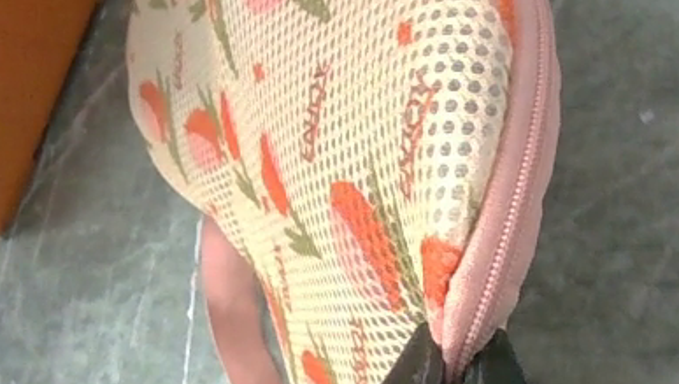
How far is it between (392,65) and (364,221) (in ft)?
0.105

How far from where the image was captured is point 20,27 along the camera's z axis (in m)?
0.409

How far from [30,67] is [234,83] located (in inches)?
9.55

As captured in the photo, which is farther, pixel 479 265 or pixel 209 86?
pixel 209 86

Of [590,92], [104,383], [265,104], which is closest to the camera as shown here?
[265,104]

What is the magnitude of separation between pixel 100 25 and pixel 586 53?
11.48 inches

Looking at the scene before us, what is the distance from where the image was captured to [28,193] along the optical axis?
0.476 metres

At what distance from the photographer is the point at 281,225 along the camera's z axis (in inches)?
7.94

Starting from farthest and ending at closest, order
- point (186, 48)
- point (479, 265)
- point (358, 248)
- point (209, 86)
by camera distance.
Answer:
1. point (186, 48)
2. point (209, 86)
3. point (358, 248)
4. point (479, 265)

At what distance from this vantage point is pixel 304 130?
17.7cm

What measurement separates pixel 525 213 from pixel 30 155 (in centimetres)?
39.4

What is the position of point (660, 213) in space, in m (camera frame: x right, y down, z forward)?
(0.096, 0.006, 0.217)

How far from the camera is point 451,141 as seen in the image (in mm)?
121

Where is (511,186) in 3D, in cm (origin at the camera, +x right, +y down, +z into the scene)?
(2.7, -0.1, 11.8)

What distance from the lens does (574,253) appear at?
23.5 centimetres

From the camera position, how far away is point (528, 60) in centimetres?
12.3

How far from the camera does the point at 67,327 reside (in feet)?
1.414

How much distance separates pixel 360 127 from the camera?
0.495ft

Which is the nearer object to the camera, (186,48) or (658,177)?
(658,177)

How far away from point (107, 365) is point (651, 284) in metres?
0.284

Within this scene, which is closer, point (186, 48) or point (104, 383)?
point (186, 48)

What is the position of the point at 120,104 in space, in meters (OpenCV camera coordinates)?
(-0.109, -0.044, 0.425)

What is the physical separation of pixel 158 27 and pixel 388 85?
0.633ft
